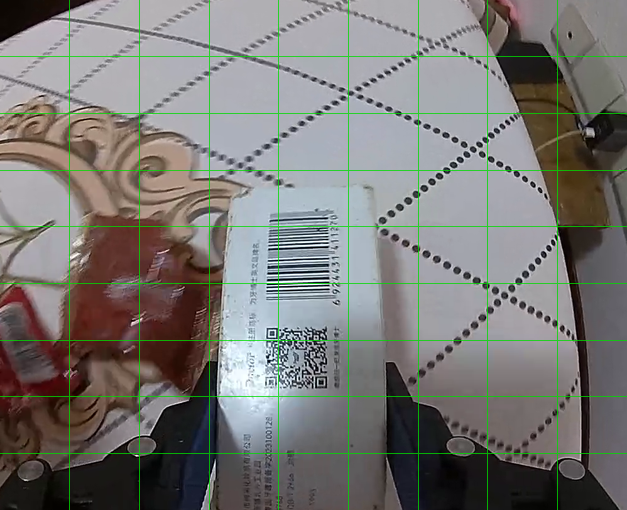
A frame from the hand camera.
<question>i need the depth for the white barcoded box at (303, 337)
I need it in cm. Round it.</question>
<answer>10 cm.</answer>
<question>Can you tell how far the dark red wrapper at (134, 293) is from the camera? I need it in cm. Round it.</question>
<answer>14 cm.</answer>
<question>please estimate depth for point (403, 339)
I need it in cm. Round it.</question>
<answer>14 cm.</answer>
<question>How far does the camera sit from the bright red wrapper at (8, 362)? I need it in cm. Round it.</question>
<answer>12 cm.</answer>
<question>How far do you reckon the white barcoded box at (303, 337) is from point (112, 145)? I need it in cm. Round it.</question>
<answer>14 cm.</answer>
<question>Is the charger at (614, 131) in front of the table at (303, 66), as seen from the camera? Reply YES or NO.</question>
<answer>NO.</answer>
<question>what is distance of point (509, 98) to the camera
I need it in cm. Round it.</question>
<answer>18 cm.</answer>
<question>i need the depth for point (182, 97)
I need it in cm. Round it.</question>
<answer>17 cm.</answer>
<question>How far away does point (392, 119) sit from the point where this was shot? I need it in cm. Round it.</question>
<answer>17 cm.</answer>
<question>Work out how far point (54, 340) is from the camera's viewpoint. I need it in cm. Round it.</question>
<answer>14 cm.</answer>
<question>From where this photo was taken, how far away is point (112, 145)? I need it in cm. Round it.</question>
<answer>17 cm.</answer>
